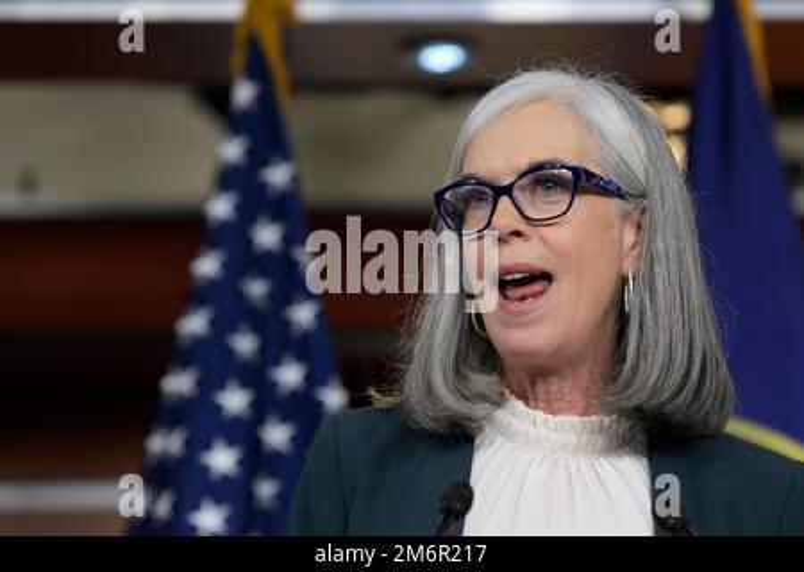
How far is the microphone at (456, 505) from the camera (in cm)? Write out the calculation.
Edge pixels: (457, 481), (446, 533)
Actual size parallel to the image plane ≈ 3.7 cm
Size in pixels = sqrt((457 - 446)^2 + (533 - 481)^2) = 53 px
Focal length ≈ 4180 px
Depth = focal length * actual size / size in pixels = 4180 * 3.7 / 53 = 291.8 cm
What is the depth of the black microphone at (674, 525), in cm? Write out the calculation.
Edge pixels: (654, 514), (694, 535)
Actual size parallel to the image plane ≈ 3.1 cm
Size in pixels = sqrt((694 - 654)^2 + (535 - 514)^2) = 45 px
Depth = focal length * actual size / size in pixels = 4180 * 3.1 / 45 = 288.0 cm
